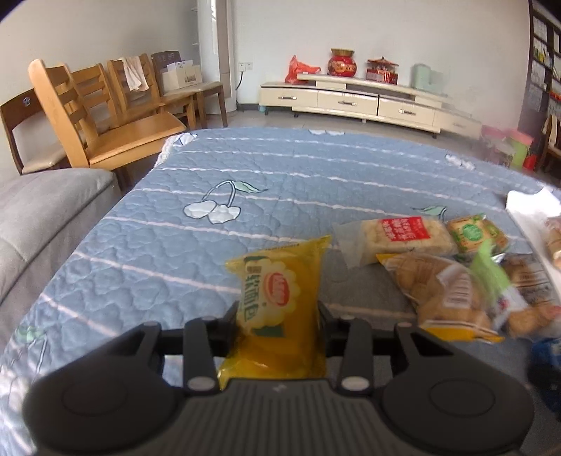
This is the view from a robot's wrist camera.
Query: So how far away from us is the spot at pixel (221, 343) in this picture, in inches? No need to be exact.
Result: 4in
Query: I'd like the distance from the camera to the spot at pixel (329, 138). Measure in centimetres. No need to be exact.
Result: 44cm
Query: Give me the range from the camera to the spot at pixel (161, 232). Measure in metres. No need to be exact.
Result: 0.26m
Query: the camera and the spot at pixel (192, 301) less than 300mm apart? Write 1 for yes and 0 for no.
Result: 1
